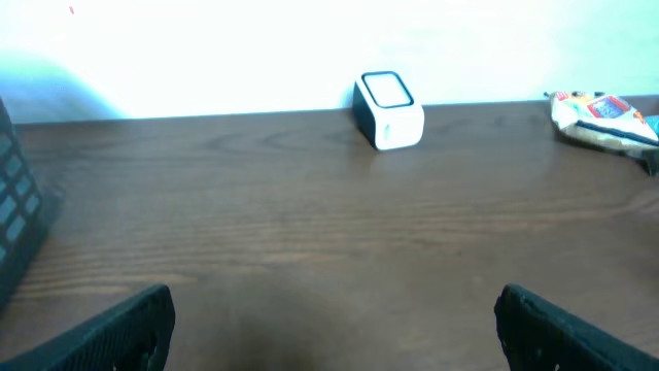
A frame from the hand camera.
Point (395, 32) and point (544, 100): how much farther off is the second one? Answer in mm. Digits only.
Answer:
166
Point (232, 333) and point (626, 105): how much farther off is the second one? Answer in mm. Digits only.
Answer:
284
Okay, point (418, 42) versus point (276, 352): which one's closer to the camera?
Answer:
point (276, 352)
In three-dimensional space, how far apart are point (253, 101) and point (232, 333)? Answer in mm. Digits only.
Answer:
422
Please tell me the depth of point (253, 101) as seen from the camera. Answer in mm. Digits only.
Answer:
604
